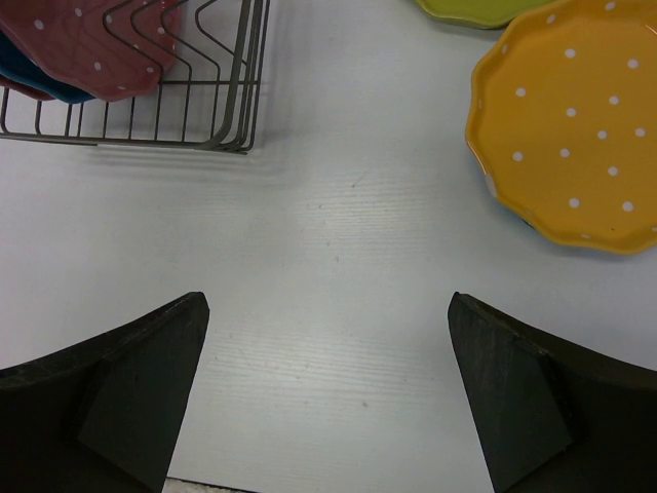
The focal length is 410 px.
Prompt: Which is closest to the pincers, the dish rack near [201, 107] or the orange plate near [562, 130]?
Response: the orange plate

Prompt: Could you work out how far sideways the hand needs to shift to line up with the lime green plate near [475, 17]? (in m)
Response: right 0.124m

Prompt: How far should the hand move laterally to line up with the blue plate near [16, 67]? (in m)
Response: left 0.230m

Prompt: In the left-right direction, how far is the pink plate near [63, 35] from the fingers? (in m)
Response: left 0.198m

